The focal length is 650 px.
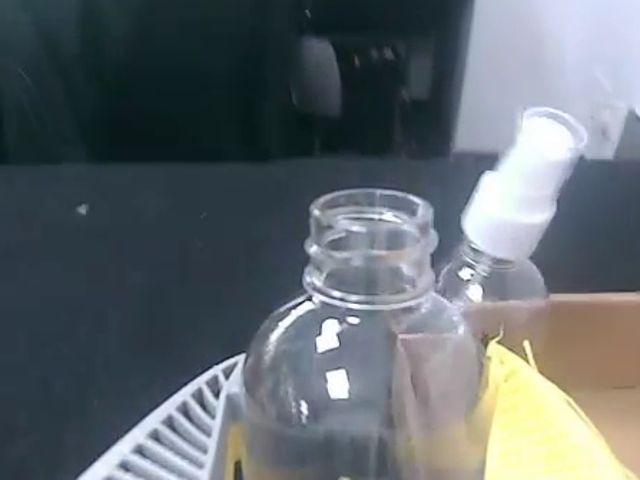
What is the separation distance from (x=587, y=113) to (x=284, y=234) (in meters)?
1.421

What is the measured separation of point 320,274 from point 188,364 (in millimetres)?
212

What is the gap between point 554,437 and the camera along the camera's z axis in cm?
9.6

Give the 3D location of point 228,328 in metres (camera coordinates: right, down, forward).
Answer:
(-0.046, 0.044, 0.326)

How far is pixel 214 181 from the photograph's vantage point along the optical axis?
45.2 centimetres

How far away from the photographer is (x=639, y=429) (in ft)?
0.915

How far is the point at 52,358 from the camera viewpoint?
0.308m

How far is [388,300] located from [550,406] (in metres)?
0.031

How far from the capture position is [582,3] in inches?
63.43

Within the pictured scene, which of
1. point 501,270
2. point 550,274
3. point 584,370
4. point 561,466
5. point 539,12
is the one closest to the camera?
point 561,466

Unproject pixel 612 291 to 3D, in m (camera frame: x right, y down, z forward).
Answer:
(0.163, 0.029, 0.359)

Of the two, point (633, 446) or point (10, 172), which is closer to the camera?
point (633, 446)

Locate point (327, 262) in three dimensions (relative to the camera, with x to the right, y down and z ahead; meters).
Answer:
(0.001, 0.004, 0.104)

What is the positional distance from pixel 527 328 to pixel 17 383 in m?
0.221

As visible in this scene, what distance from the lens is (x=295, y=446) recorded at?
0.334 ft

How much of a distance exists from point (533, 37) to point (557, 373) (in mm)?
1616

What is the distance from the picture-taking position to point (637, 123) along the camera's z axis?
4.483 ft

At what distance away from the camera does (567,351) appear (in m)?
0.264

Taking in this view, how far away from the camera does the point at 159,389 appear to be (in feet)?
0.951

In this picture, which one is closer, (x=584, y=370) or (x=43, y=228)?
(x=584, y=370)

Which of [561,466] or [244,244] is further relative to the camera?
[244,244]

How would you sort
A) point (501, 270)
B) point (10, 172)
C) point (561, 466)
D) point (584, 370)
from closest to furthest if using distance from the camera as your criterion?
point (561, 466) < point (501, 270) < point (584, 370) < point (10, 172)
